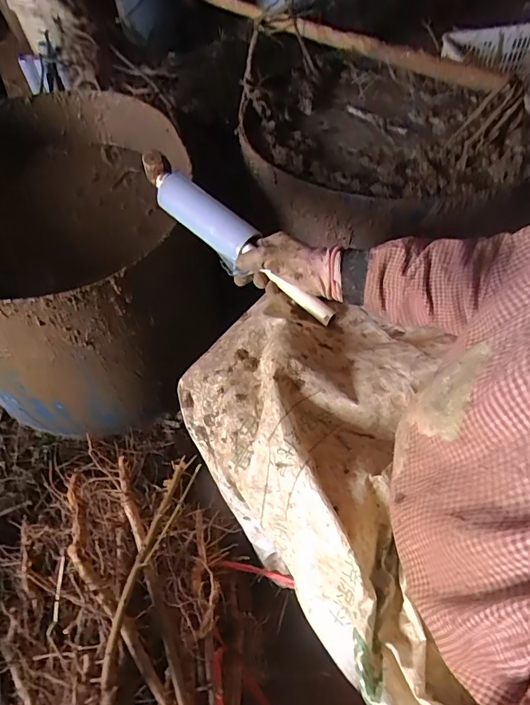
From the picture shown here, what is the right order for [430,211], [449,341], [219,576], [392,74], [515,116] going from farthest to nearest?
[392,74]
[515,116]
[430,211]
[219,576]
[449,341]

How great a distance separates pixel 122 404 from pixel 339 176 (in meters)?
0.540

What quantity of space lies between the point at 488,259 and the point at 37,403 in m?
0.727

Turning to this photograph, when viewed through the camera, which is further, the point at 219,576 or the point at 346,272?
the point at 219,576

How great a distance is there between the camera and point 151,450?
0.905 metres

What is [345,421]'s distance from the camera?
47.6cm

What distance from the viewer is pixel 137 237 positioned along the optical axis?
851 millimetres

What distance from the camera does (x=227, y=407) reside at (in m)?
0.493

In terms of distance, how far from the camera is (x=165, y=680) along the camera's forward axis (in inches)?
21.03

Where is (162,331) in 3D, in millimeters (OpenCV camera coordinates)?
(-167, -32, 742)

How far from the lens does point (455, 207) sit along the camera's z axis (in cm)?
71.5

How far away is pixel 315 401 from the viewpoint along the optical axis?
18.44 inches

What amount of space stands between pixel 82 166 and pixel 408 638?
1.052 m

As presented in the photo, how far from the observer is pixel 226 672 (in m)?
0.557

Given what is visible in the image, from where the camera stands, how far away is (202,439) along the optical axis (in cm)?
52.4

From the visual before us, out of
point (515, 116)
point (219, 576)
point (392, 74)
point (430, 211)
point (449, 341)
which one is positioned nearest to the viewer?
point (449, 341)

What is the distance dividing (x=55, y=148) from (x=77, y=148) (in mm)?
45

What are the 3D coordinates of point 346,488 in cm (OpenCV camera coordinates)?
(7.9, 13.3, 42.3)

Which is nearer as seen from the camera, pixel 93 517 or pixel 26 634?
pixel 26 634

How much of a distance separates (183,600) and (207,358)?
299 millimetres

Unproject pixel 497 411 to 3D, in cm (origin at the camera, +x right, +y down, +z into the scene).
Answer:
(12.4, 3.2, 23.2)

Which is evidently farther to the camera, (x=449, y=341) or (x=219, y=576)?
(x=219, y=576)

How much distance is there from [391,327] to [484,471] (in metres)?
0.309
